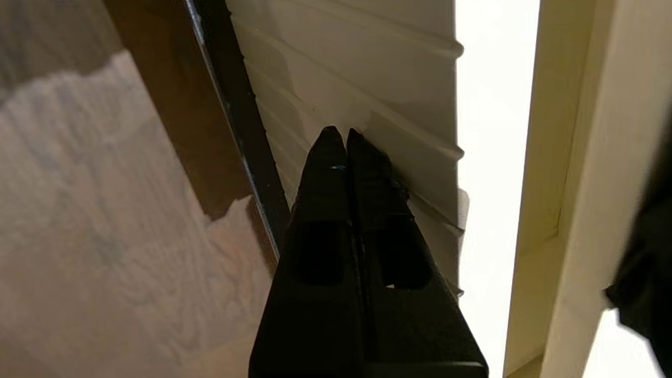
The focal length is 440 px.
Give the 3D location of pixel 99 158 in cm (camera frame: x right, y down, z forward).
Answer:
(-25.9, -3.3, 46.2)

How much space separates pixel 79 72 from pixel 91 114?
0.045 meters

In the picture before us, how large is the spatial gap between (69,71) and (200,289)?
1.130 ft

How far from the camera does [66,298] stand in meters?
0.524

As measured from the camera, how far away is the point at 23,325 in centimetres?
51.2

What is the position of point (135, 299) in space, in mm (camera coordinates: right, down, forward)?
(-269, 148, 575)

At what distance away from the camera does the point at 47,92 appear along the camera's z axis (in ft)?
1.332

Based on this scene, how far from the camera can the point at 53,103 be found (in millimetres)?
414

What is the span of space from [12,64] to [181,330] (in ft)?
1.380

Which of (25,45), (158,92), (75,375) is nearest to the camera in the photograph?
(25,45)

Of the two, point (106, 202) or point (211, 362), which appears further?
point (211, 362)

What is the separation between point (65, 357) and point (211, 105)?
38.9cm

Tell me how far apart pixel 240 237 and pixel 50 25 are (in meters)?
0.345

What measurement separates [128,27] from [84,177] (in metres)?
0.171

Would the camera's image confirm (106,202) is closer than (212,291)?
Yes

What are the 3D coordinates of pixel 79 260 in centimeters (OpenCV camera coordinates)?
(-30.8, 8.6, 50.9)

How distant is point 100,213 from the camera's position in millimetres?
494

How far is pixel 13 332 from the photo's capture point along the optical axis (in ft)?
1.671

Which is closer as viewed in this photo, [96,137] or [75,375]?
[96,137]

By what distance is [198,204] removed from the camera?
0.553 m

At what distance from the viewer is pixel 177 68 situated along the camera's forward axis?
1.498 feet

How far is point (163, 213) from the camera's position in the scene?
0.535 meters

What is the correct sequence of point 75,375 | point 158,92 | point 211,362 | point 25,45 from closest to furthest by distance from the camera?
1. point 25,45
2. point 158,92
3. point 75,375
4. point 211,362
